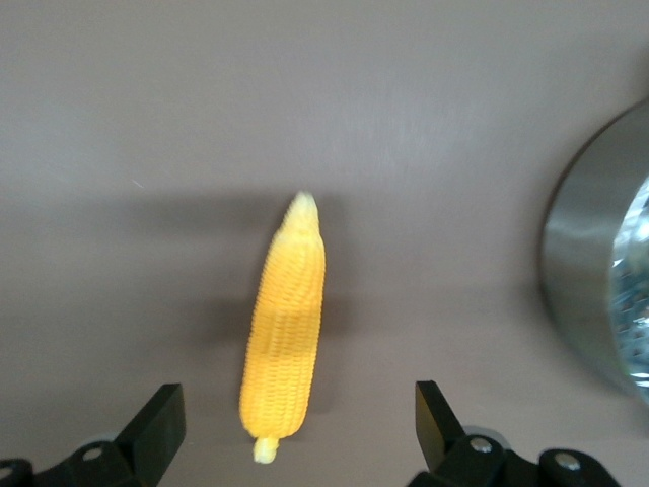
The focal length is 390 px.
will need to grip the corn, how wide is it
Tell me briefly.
4.6 cm wide.

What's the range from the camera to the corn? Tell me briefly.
Its depth is about 26.4 cm.

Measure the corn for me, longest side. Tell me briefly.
around 20.3 cm

